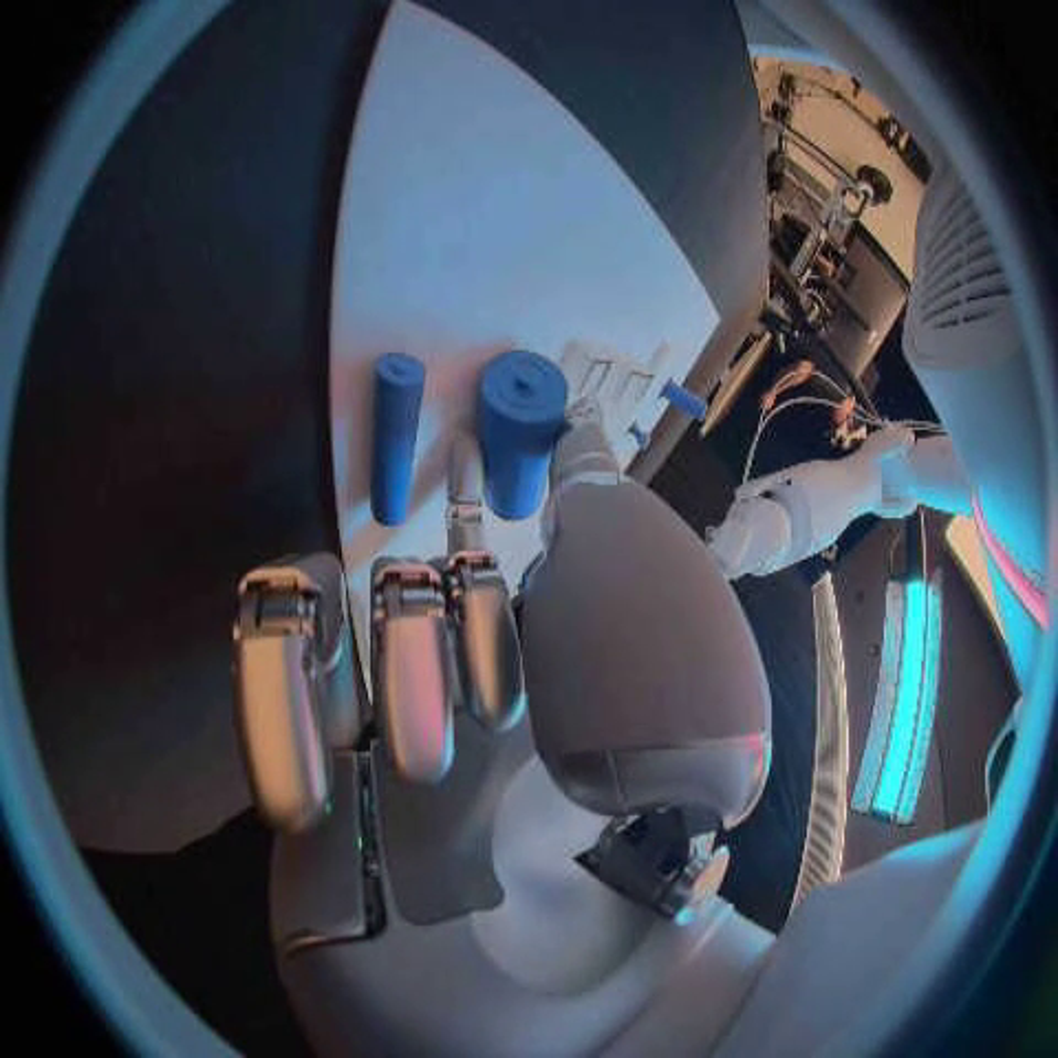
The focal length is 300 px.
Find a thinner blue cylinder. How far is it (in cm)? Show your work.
Position in the image: (395, 437)
Edge pixels: (392, 526), (400, 354)
Size in pixels = √((400 - 392)² + (526 - 354)²) = 172 px
True size ≈ 4.8 cm
Depth = focal length · true size / size in pixels = 300 · 4.8 / 172 = 8.4 cm
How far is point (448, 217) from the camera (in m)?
0.06
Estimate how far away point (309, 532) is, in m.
0.10
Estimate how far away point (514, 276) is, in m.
0.09
